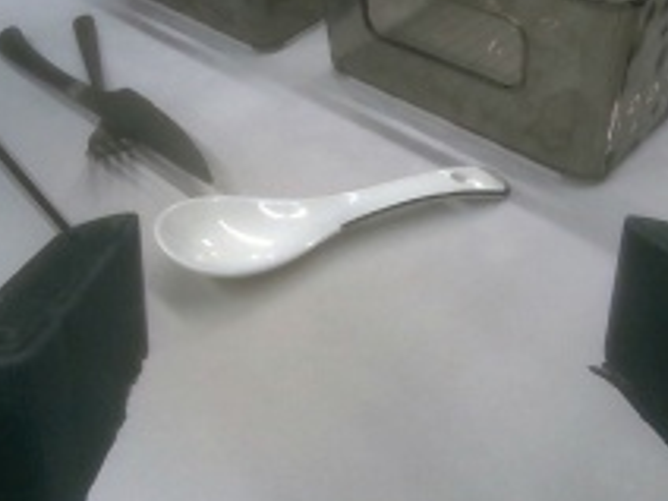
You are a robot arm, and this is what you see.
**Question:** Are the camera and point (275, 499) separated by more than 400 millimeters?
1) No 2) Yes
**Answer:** 1

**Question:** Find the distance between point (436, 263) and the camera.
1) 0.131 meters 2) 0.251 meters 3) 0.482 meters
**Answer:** 2

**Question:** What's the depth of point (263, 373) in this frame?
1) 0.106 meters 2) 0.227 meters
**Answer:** 2

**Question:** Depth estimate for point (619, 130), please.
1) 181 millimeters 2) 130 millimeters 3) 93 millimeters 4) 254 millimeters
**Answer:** 4

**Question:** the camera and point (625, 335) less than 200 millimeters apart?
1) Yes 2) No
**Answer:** 1

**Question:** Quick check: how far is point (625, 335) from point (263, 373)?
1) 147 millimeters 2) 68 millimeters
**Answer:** 1

